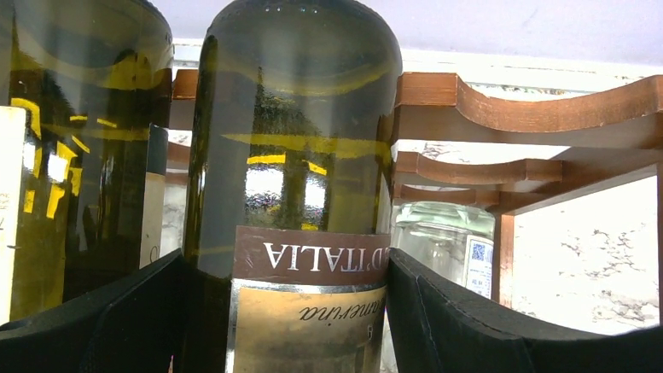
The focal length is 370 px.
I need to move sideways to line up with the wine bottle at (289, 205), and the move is 0.3 centimetres right.
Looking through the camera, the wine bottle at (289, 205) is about 10.4 centimetres away.
